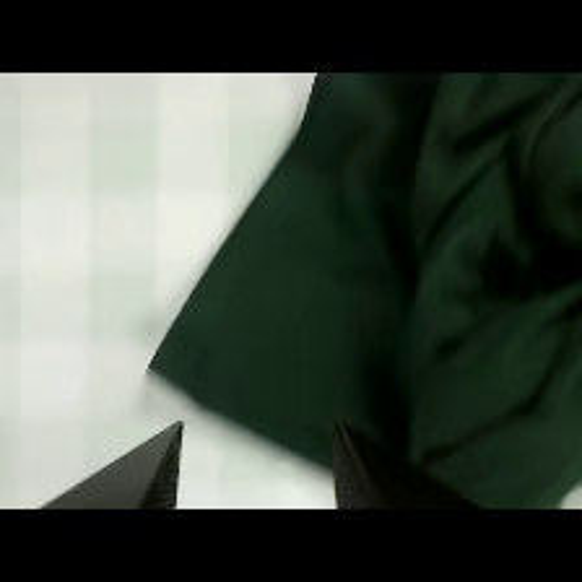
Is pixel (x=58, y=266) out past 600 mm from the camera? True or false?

False.

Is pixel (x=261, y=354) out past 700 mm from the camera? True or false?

False.

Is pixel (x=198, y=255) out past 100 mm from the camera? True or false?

True.

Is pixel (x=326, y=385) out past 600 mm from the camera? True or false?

False.

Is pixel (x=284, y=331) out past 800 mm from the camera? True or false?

False.

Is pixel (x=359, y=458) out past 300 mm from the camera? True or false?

False.

